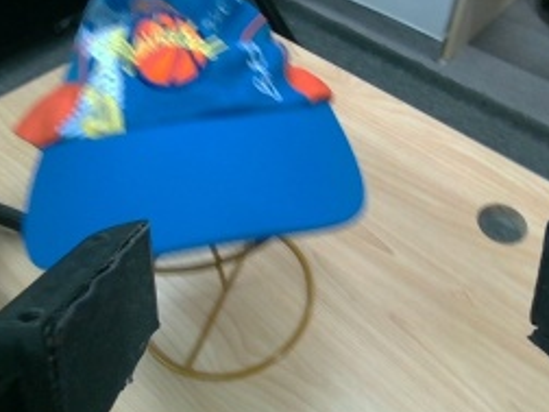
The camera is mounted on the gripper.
the spot at [303, 107] vs the spot at [266, 395] nearer:
the spot at [303, 107]
the spot at [160, 51] depth estimate:
20.2 cm
cap position in the image:
[192, 125]
the stand at [232, 317] range from camera:
41.1 cm
